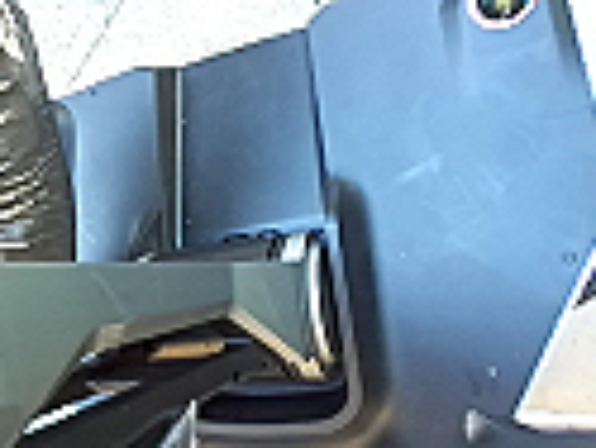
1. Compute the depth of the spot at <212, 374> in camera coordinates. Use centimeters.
24.0
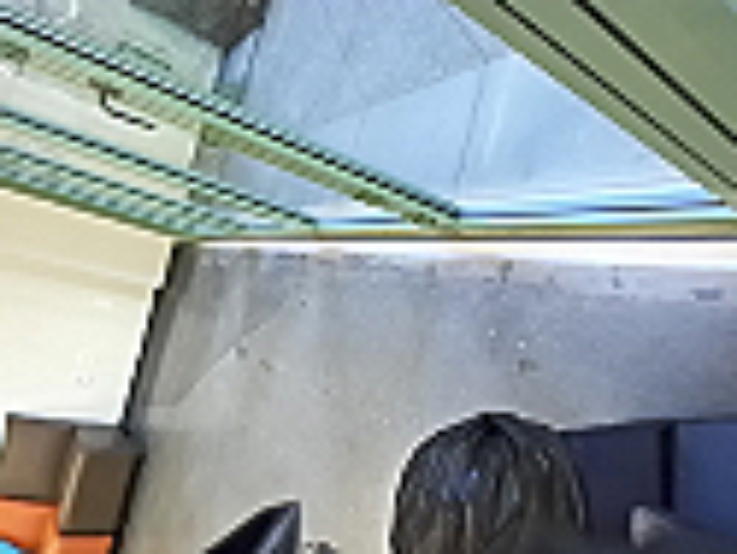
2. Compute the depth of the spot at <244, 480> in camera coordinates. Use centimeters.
253.7
